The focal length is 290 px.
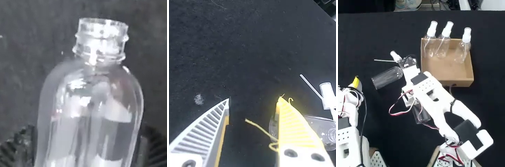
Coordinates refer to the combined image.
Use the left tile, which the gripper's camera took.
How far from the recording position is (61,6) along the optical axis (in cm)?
12.2

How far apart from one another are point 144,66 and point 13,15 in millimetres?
61

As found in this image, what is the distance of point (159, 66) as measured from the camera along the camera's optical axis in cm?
13.2

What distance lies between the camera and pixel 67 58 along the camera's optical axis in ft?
0.429

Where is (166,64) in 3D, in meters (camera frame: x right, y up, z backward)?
(0.036, 0.008, -0.131)

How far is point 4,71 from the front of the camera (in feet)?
0.438

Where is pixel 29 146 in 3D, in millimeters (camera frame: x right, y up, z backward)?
(-22, -25, -116)

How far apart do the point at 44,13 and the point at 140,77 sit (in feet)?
0.166

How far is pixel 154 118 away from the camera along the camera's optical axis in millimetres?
143

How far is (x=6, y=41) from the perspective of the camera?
0.421 feet

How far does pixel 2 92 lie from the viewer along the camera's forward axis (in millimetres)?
137

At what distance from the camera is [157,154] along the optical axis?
11.0cm

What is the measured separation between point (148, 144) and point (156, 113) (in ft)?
0.094

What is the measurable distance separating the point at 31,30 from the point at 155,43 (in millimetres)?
53

